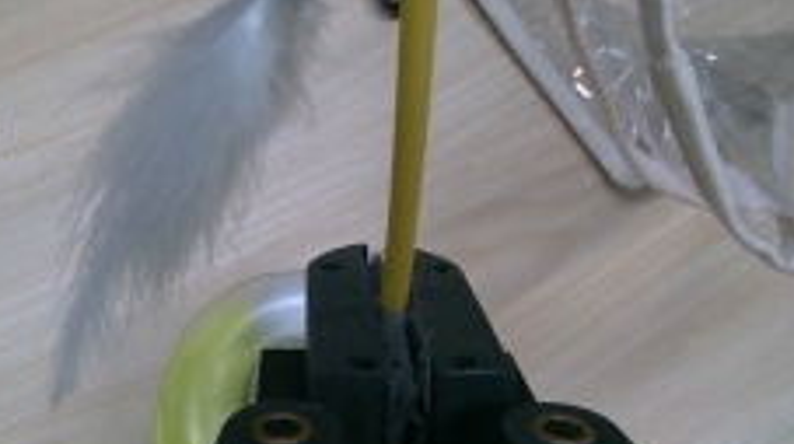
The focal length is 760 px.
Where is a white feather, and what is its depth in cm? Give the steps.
Location: (173, 152)
Edges: (127, 105), (249, 181)
Size in pixels = sqrt((249 - 127)^2 + (181 - 105)^2) = 144 px
Actual size ≈ 5.8 cm
Depth = focal length * actual size / size in pixels = 760 * 5.8 / 144 = 30.6 cm
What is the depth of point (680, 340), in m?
0.297
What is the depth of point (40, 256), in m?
0.286
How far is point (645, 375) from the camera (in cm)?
29.2
